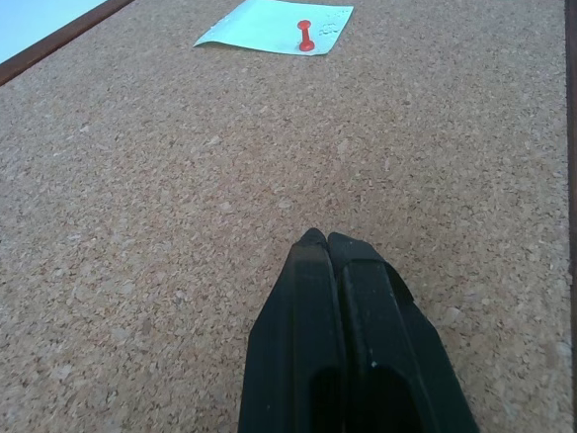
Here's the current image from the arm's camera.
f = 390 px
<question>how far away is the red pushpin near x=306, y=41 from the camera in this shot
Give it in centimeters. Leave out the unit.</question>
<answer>19.2</answer>
